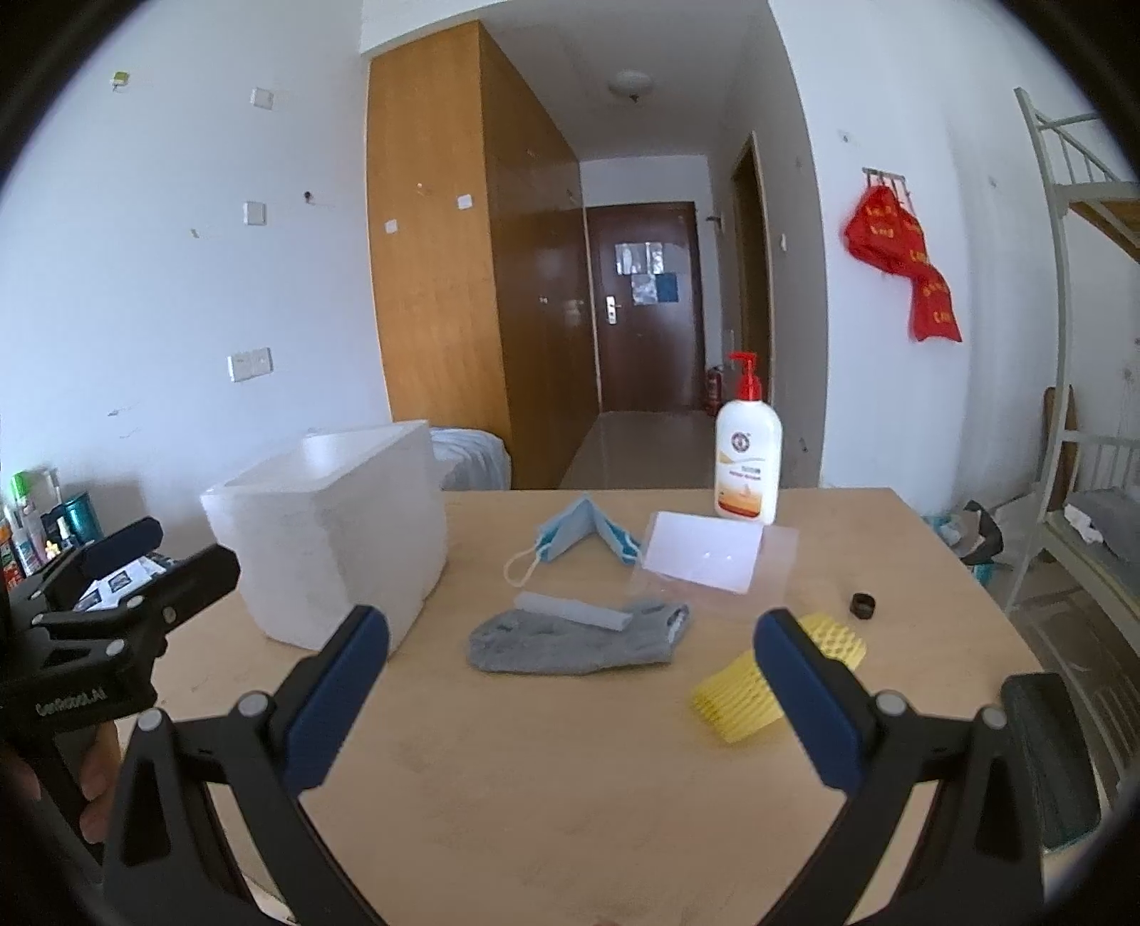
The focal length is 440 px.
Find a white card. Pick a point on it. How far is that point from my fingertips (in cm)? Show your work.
Where the fingertips would meet: at (575, 605), depth ≈ 12.9 cm
White card: at (706, 551), depth ≈ 36.8 cm
Forward = object depth - fingertip depth = 36.8 - 12.9 = 23.9 cm
Right of the fingertips ≈ 11.7 cm
Down from the fingertips ≈ 2.2 cm
Distance = √(forward² + right² + down²) = √(23.9² + 11.7² + 2.2²) = 26.7 cm
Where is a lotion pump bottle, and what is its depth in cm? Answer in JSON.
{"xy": [747, 456], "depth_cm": 44.8}
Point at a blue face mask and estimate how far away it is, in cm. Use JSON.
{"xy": [576, 532], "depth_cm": 48.2}
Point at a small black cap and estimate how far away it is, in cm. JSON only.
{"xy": [861, 605], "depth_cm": 30.9}
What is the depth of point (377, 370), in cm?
176.7
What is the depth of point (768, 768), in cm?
20.3
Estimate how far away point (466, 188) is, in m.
1.44
